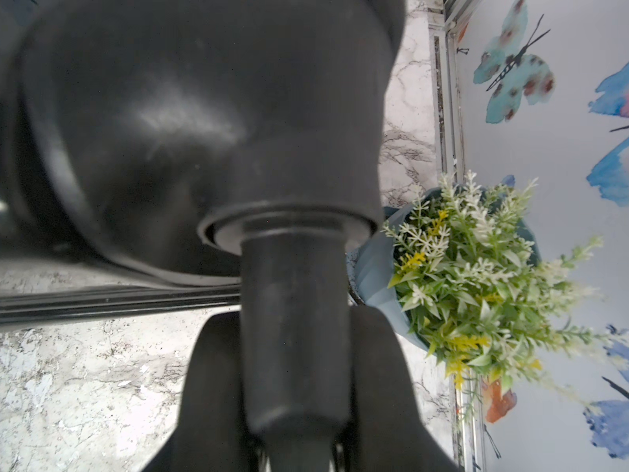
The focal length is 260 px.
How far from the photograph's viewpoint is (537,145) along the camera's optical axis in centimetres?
33.9

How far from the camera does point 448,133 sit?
40.6cm

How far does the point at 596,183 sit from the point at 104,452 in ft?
1.793

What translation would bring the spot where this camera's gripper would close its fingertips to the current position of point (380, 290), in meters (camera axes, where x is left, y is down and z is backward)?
(-0.063, -0.007, -0.137)

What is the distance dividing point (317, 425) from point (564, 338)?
0.641ft

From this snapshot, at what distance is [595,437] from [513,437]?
0.088m

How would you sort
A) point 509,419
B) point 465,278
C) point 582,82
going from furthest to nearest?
1. point 509,419
2. point 582,82
3. point 465,278

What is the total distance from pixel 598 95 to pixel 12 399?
64.2cm

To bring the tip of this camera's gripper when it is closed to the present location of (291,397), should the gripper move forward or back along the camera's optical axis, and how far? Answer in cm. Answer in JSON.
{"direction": "back", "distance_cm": 4.3}

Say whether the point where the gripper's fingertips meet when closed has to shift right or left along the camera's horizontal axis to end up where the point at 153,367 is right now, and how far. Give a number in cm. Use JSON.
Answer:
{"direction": "left", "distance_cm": 16.5}

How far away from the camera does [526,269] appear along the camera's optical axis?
0.535 feet

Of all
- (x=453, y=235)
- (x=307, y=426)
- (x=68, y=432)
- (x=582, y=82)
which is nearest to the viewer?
(x=307, y=426)

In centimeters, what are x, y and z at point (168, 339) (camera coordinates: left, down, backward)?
(16.0, 10.5, -27.6)

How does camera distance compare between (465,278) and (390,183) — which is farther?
(390,183)

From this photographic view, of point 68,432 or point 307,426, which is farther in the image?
point 68,432

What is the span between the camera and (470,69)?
42.6 cm

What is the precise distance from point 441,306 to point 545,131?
11.15 inches

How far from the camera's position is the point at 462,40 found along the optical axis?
0.438m

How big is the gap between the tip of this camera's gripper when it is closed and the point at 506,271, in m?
0.133

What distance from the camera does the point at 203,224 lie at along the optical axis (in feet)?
0.186

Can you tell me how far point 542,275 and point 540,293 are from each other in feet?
0.047

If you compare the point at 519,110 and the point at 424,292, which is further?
the point at 519,110

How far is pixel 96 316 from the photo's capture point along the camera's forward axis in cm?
24.3

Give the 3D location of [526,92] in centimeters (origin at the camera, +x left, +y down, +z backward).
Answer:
(-26.3, -16.7, -35.3)

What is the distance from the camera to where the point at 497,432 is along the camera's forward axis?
36.1 centimetres

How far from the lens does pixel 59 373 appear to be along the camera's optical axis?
248mm

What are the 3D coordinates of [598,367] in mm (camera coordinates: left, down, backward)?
(-270, 117, -278)
